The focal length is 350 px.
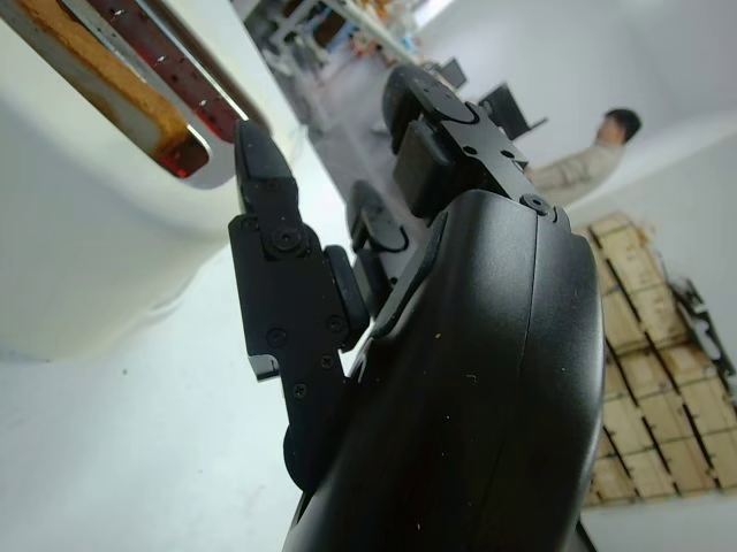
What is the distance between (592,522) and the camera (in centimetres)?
265.2

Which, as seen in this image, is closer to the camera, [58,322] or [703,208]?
[58,322]

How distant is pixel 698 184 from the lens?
2407 millimetres

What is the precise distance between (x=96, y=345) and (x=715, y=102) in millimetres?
3890

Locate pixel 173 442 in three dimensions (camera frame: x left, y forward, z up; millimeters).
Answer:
(113, 213, -107)

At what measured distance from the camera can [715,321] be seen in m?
2.36

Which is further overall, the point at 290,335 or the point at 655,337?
the point at 655,337

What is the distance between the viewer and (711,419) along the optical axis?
7.253 feet

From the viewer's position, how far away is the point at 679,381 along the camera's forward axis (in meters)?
2.28

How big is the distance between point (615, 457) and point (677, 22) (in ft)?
10.95

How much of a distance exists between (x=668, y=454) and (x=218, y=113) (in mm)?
3420

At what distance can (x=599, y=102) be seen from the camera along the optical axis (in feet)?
9.38

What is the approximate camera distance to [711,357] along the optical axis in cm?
220.6

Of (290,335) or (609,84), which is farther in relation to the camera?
(609,84)

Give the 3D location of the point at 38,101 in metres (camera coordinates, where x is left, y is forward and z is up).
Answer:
(0.088, 0.093, 0.047)

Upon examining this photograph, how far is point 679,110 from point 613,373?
209.2cm

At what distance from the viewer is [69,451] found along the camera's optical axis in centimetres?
17.2
